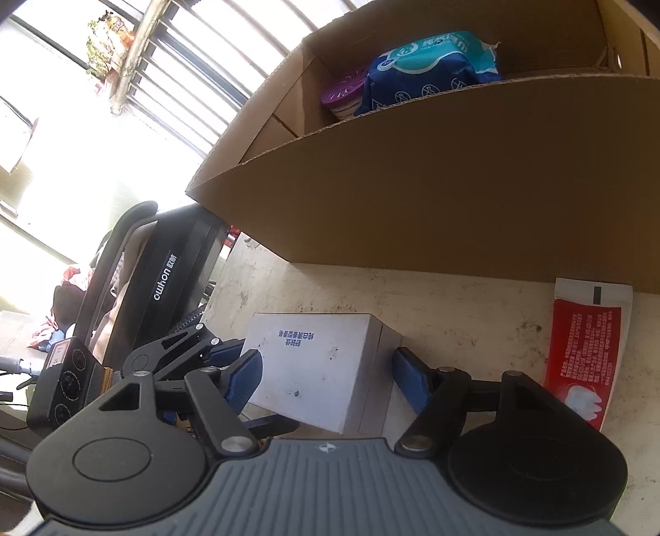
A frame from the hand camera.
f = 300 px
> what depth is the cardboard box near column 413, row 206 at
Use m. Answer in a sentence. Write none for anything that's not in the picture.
It's about 0.123 m away.
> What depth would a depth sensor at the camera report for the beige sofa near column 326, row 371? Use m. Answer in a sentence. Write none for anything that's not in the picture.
none
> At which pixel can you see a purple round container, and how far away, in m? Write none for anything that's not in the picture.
column 342, row 91, 0.267 m
